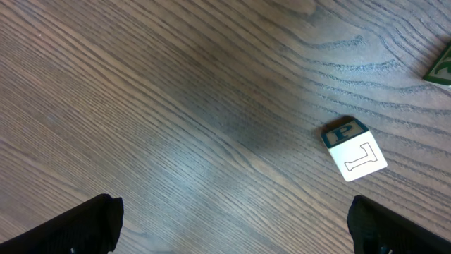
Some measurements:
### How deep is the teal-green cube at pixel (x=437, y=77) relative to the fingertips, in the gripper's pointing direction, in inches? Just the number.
2.9

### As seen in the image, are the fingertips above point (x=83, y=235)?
Yes

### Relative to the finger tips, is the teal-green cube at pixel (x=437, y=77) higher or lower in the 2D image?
Higher

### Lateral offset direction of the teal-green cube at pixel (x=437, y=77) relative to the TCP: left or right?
right

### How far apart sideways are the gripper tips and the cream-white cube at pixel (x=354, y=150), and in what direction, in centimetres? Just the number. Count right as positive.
+9.0

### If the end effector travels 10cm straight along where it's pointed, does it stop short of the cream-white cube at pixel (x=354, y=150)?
No

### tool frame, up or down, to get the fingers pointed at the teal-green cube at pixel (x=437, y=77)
up

